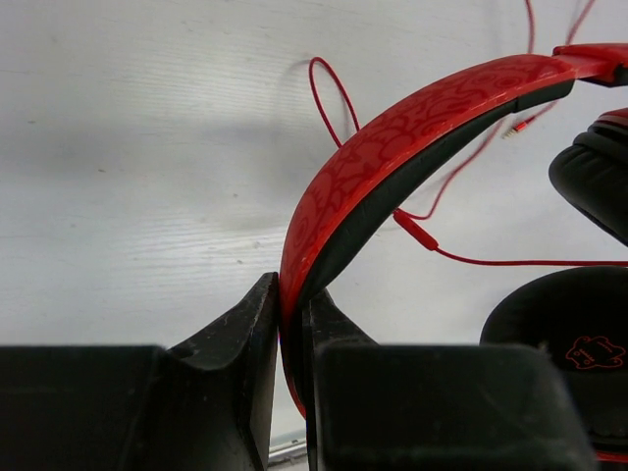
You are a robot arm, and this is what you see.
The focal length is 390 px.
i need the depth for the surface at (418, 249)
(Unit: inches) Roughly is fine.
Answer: 16 in
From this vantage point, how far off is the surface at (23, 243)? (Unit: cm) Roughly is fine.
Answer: 26 cm
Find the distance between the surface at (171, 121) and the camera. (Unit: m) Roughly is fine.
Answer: 0.28 m
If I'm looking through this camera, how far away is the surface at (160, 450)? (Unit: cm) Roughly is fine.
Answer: 4 cm
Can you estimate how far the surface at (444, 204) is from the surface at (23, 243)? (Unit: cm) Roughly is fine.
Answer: 37 cm
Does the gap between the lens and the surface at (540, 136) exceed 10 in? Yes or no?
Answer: yes
